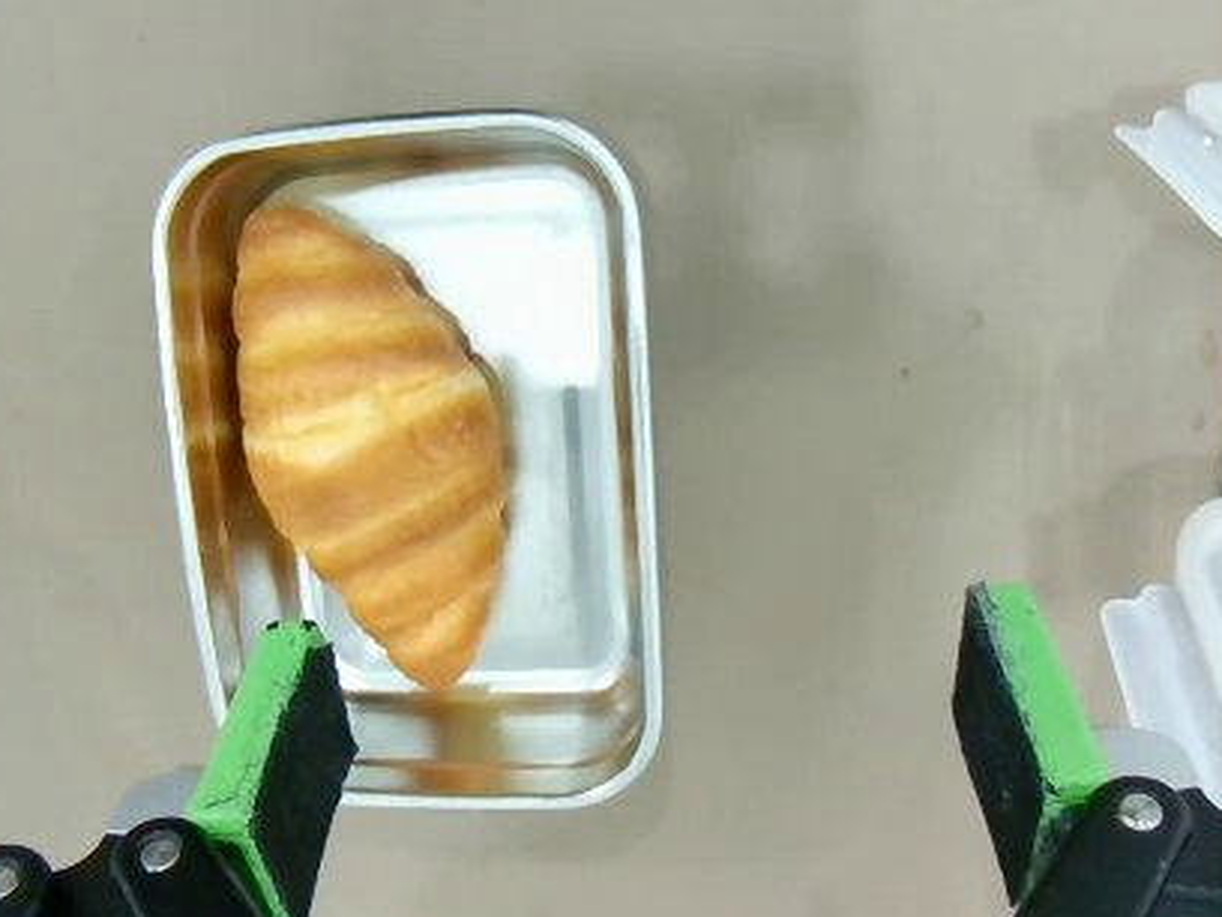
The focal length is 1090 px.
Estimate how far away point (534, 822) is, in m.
0.34
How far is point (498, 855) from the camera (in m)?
0.35
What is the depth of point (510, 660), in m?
0.34
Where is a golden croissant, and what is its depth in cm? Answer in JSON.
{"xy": [372, 427], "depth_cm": 27.7}
